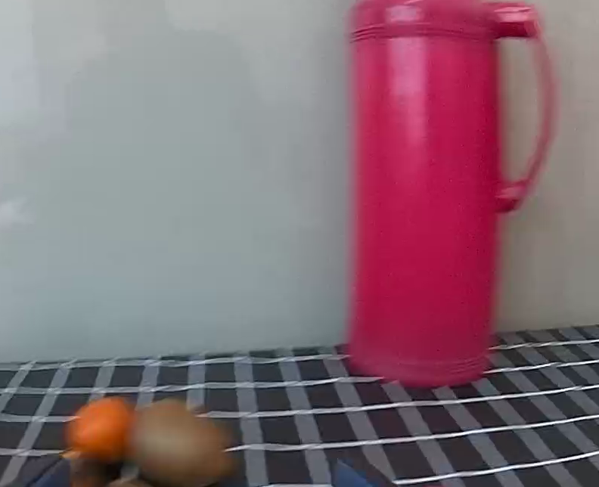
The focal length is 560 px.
Prompt: What's the camera's distance to the pink flask @ <426, 156>? Answer in m. A rough figure will do. Leave out the unit.
Response: 0.42

Prompt: Could you estimate how far the kiwi @ <181, 451> is from the camera? Answer in m. A rough figure will do. Leave out the unit.
Response: 0.29

Prompt: depth from camera for the point at <251, 308>
Answer in m. A rough figure will do. Leave out the unit.
Response: 0.53

Prompt: Tell me the distance between the camera and the point at <325, 291>. Answer in m. A rough figure will do. Leave out the unit.
Response: 0.54

Prompt: Which has the larger depth value, the point at <357, 284> or the point at <419, 107>?
Response: point at <357, 284>

